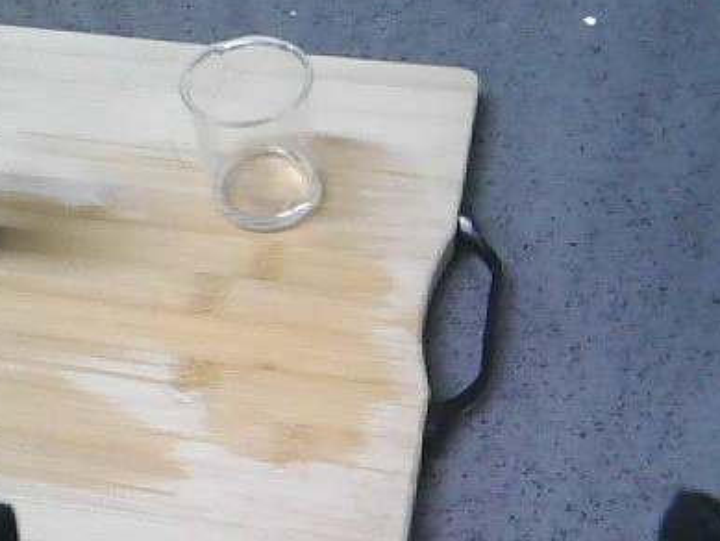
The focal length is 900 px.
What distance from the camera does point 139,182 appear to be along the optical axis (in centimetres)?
38.6

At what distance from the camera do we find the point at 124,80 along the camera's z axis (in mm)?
428

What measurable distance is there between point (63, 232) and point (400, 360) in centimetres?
15.0

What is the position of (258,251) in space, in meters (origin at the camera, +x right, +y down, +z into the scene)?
(-0.041, -0.008, 0.360)

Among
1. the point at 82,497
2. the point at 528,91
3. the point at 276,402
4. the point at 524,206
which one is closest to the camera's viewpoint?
the point at 82,497

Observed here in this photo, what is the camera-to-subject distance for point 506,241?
0.38 metres

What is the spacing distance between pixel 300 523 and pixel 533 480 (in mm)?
83

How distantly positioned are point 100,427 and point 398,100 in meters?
0.20

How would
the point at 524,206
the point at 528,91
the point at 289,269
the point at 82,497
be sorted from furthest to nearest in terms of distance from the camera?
the point at 528,91 → the point at 524,206 → the point at 289,269 → the point at 82,497

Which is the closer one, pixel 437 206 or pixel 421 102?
pixel 437 206

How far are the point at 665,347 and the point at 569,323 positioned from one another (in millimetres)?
36

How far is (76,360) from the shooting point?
329 mm

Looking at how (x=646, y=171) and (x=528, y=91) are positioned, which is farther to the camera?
(x=528, y=91)

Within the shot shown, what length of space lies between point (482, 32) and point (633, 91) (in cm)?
8.4

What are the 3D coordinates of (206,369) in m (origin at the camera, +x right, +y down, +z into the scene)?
(-0.055, 0.036, 0.325)

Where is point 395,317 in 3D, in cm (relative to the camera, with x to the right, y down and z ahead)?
(1.3, 1.8, 33.7)

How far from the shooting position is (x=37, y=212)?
0.38 m

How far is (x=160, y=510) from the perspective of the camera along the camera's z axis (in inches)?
11.40

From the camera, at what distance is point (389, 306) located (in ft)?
1.11

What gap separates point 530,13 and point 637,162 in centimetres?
11.5

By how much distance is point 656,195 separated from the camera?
0.40 meters

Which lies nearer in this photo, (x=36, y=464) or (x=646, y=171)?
(x=36, y=464)

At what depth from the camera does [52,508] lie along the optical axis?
291 mm
